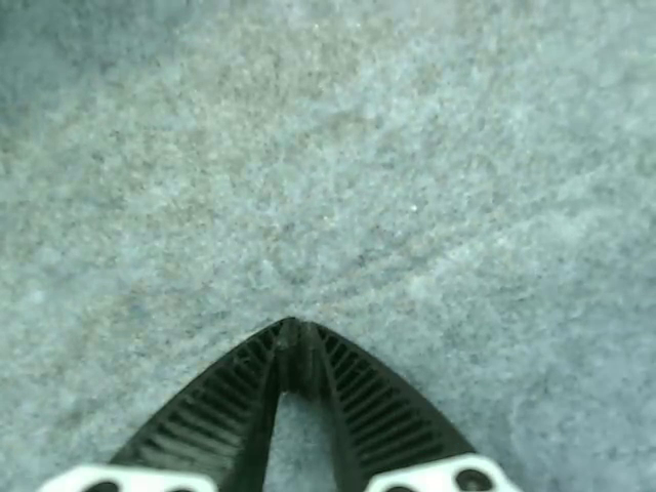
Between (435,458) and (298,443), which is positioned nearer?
(435,458)

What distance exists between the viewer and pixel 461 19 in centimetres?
11.4

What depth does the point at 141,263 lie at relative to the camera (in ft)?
0.404

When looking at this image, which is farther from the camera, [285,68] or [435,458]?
[285,68]

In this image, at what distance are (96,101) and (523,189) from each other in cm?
11.3

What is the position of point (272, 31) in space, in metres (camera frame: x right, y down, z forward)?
(-0.017, -0.055, 0.119)

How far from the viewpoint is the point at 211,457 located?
3.16 inches

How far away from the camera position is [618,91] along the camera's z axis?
0.361ft

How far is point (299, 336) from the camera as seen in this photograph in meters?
0.114

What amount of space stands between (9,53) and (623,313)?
6.89 inches

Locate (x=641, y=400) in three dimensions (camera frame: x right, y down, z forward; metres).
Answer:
(0.072, 0.037, 0.111)

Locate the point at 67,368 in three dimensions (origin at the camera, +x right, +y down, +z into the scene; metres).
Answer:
(-0.075, 0.033, 0.127)

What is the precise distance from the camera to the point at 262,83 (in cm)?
11.9

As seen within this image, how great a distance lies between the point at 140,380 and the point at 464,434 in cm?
8.6

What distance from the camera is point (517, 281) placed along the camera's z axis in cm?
11.3

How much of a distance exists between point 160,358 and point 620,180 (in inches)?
4.89

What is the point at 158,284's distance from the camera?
0.123 metres

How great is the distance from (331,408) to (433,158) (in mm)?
64

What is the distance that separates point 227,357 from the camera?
0.103m

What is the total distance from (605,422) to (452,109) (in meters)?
0.084

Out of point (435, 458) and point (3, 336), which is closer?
point (435, 458)
